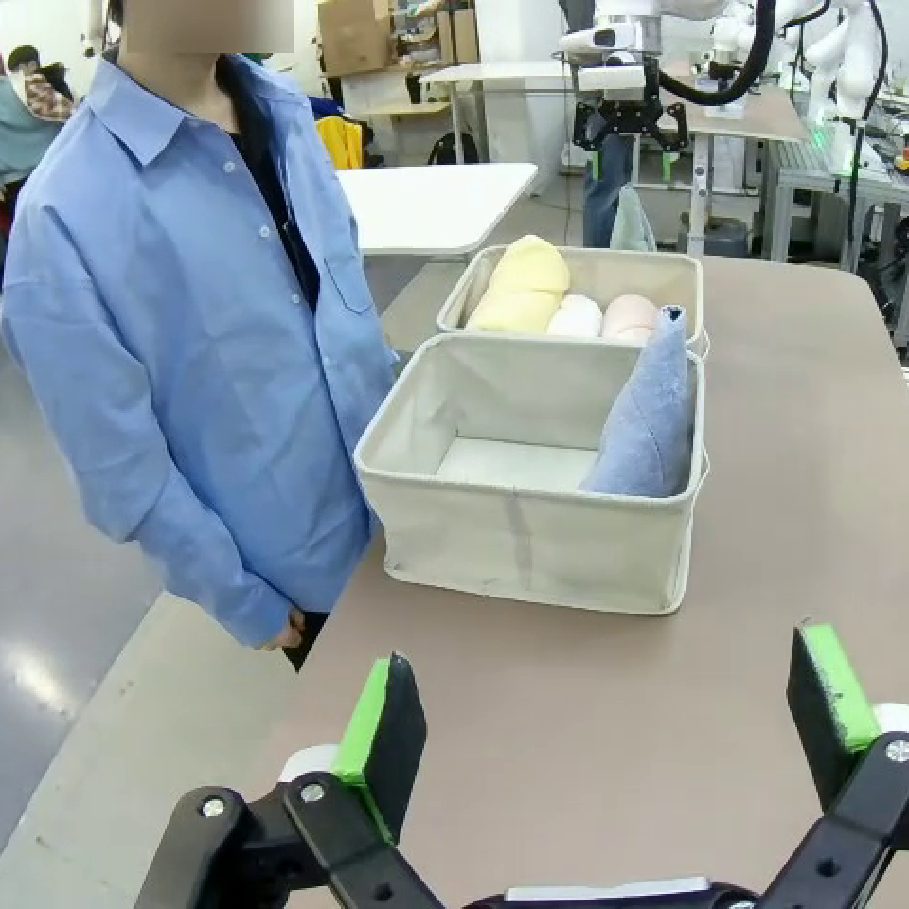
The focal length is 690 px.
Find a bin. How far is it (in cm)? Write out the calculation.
Pixel: (478, 455)
Endpoints: (513, 600), (546, 340)
Size in the image = √((546 - 513)² + (600 - 340)²) = 262 px
Real size ≈ 25.8 cm
Depth = focal length · real size / size in the image = 690 · 25.8 / 262 = 67.9 cm
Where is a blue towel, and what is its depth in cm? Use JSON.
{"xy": [644, 436], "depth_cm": 58.3}
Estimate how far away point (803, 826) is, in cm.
42.6
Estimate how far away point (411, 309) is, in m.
2.986
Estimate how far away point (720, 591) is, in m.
0.599
